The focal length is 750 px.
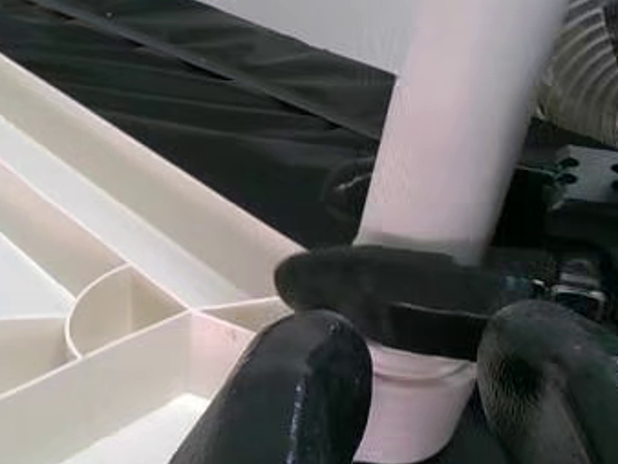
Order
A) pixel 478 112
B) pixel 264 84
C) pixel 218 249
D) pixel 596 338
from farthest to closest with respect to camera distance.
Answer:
pixel 264 84 → pixel 218 249 → pixel 478 112 → pixel 596 338

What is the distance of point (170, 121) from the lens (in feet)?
1.286

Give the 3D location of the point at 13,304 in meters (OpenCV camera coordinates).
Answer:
(-0.089, 0.022, 0.232)

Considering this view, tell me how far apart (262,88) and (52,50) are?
0.124 m

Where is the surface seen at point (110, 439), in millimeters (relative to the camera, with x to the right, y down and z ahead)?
(-50, 53, 189)

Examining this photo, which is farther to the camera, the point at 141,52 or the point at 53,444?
the point at 141,52

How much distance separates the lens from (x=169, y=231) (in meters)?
0.283

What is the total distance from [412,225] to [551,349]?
11.2 centimetres

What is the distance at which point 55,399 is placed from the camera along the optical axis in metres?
0.176

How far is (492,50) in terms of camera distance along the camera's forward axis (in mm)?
169

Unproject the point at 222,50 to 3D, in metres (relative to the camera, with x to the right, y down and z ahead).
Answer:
(-0.056, -0.119, 0.508)

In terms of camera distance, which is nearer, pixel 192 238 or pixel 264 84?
pixel 192 238

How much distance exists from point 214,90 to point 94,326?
255 millimetres

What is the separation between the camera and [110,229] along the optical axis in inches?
11.15

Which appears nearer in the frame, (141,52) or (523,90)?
(523,90)

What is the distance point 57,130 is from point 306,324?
0.873ft

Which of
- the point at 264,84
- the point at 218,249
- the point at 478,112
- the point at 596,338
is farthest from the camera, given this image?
the point at 264,84

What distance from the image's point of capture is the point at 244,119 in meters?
0.414

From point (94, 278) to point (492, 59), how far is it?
0.142 meters

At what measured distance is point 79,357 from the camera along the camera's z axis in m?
0.192

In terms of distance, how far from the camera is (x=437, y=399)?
20.0 centimetres

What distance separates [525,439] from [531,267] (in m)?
0.101

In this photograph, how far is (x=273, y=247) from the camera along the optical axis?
0.806ft
